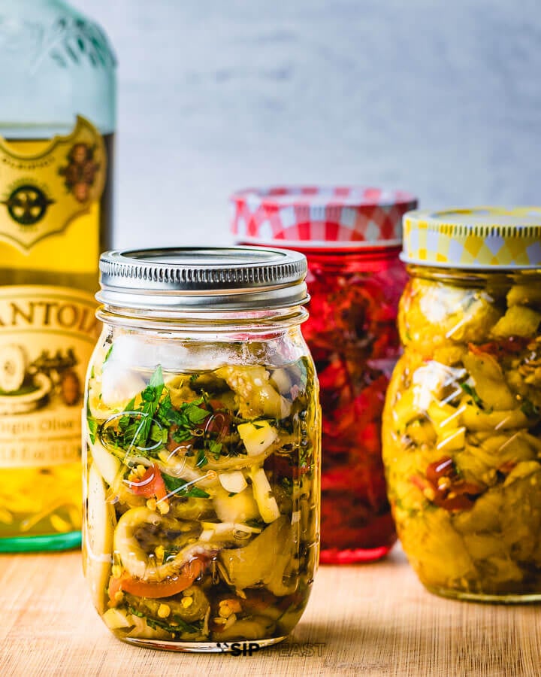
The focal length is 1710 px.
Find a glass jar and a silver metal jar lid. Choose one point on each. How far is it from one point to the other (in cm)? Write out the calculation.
Glass jar: at (200, 449), depth ≈ 57.3 cm
Silver metal jar lid: at (203, 278), depth ≈ 56.6 cm
Offset in the image plane ≈ 5.7 cm
Depth offset = 57.3 - 56.6 = 0.7 cm
Straight-line distance = √(offset in the image plane² + depth offset²) = √(5.7² + 0.7²) = 5.7 cm
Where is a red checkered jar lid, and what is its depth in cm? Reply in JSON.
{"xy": [320, 216], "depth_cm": 68.3}
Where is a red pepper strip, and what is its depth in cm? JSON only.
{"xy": [158, 587], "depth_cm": 58.1}
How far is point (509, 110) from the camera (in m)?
0.852
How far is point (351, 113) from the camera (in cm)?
85.4
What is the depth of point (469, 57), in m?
0.846
